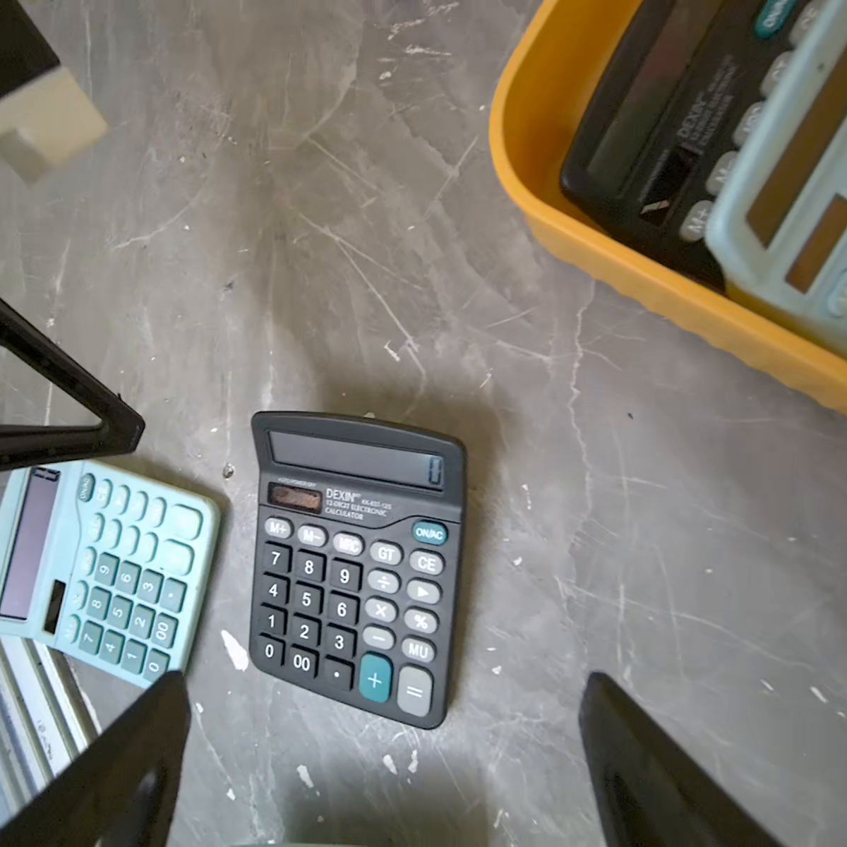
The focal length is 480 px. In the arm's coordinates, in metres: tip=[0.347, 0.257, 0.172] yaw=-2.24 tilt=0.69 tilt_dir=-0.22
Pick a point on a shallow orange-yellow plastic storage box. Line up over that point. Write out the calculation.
Shallow orange-yellow plastic storage box: at (553, 75)
Where the gripper would land: (485, 575)
Gap right in the picture ≈ 0.043 m
Gap up in the picture ≈ 0.218 m
Picture right, in the arm's axes = (cos(yaw), sin(yaw)) = (cos(-2.24), sin(-2.24)) = (-0.620, -0.784)
Picture up, in the arm's axes = (-sin(yaw), cos(yaw)) = (0.784, -0.620)
Move = gap right * picture right + gap up * picture up = 0.043 * (-0.620, -0.784) + 0.218 * (0.784, -0.620) = (0.144, -0.169) m
Target = tip + move = (0.347, 0.257) + (0.144, -0.169) = (0.491, 0.088) m
Length of the move = sqrt(0.144^2 + (-0.169)^2) = 0.222 m
Lined up before moving (within 0.02 m)? 0.222 >= 0.02, so no
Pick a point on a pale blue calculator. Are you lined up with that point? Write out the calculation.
Pale blue calculator: at (105, 539)
Where the gripper would land: (485, 575)
Gap right in the picture ≈ -0.245 m
Gap up in the picture ≈ 0.010 m
Picture right, in the arm's axes = (cos(yaw), sin(yaw)) = (cos(-2.24), sin(-2.24)) = (-0.620, -0.784)
Picture up, in the arm's axes = (-sin(yaw), cos(yaw)) = (0.784, -0.620)
Move = gap right * picture right + gap up * picture up = -0.245 * (-0.620, -0.784) + 0.010 * (0.784, -0.620) = (0.160, 0.186) m
Target = tip + move = (0.347, 0.257) + (0.160, 0.186) = (0.507, 0.443) m
Length of the move = sqrt(0.160^2 + 0.186^2) = 0.245 m
Lined up (within 0.02 m)? 0.245 >= 0.02, so no
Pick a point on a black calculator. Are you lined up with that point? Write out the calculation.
Black calculator: at (359, 481)
Where the gripper would land: (485, 575)
Gap right in the picture ≈ -0.059 m
Gap up in the picture ≈ 0.045 m
Picture right, in the arm's axes = (cos(yaw), sin(yaw)) = (cos(-2.24), sin(-2.24)) = (-0.620, -0.784)
Picture up, in the arm's axes = (-sin(yaw), cos(yaw)) = (0.784, -0.620)
Move = gap right * picture right + gap up * picture up = -0.059 * (-0.620, -0.784) + 0.045 * (0.784, -0.620) = (0.072, 0.018) m
Target = tip + move = (0.347, 0.257) + (0.072, 0.018) = (0.419, 0.275) m
Length of the move = sqrt(0.072^2 + 0.018^2) = 0.074 m
Lined up (within 0.02 m)? 0.074 >= 0.02, so no
